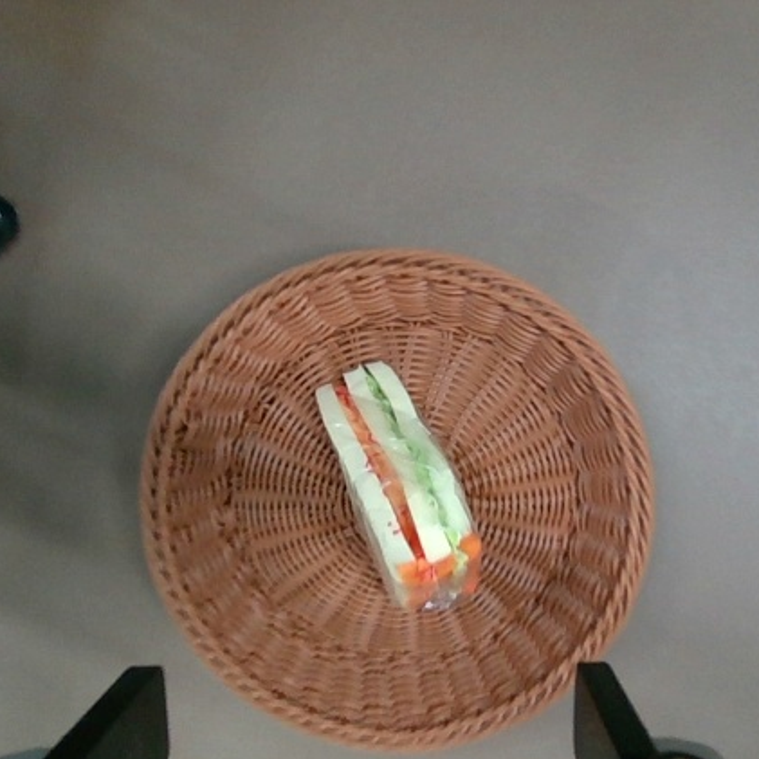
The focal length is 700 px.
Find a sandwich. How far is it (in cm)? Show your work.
Position in the image: (404, 487)
Endpoints: (355, 506), (452, 467)
Size in the image = √((452 - 355)² + (506 - 467)²) = 105 px
Real size ≈ 5.3 cm
Distance from the camera = focal length · real size / size in the image = 700 · 5.3 / 105 = 35.3 cm
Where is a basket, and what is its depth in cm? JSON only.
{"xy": [267, 581], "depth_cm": 44.5}
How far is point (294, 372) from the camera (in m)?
0.426
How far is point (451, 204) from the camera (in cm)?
42.4
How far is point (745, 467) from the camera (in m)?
0.454
